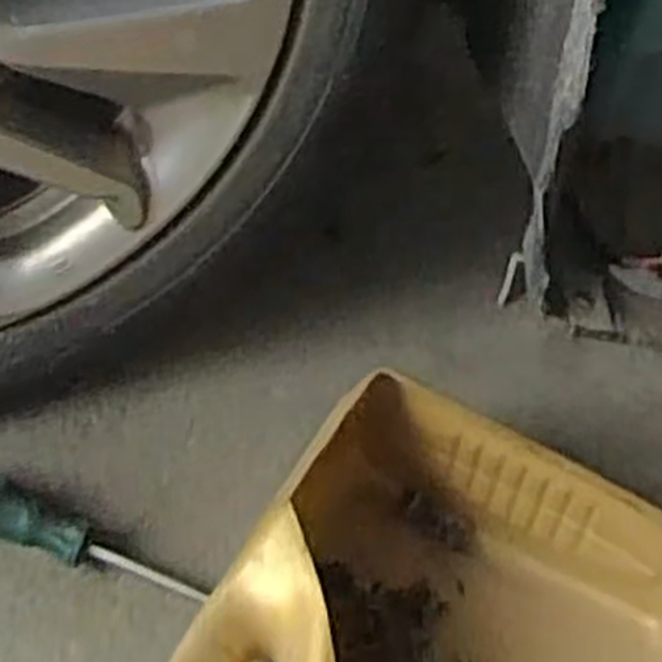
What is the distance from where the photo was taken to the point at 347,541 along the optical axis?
0.62 meters

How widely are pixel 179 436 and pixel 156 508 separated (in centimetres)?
5.3

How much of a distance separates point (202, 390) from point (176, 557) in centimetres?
11.8

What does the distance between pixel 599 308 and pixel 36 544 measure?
336mm

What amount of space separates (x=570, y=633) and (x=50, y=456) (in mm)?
318

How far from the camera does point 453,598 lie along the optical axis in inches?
24.16

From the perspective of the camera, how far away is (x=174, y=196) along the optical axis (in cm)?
57.3

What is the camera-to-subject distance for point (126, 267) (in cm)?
59.8

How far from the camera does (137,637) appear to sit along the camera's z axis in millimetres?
578

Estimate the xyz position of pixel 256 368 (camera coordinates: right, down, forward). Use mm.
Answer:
(-50, 23, 696)

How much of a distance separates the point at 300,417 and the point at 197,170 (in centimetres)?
18.9

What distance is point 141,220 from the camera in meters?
0.58

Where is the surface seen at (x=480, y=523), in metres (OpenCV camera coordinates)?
(0.086, 0.109, 0.630)

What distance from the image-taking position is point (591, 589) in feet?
2.00

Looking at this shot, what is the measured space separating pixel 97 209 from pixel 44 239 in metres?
0.04

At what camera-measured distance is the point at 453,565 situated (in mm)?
627

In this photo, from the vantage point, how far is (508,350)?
0.73 metres

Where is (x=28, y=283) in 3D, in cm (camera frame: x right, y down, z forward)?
(-17.6, -2.8, 59.4)
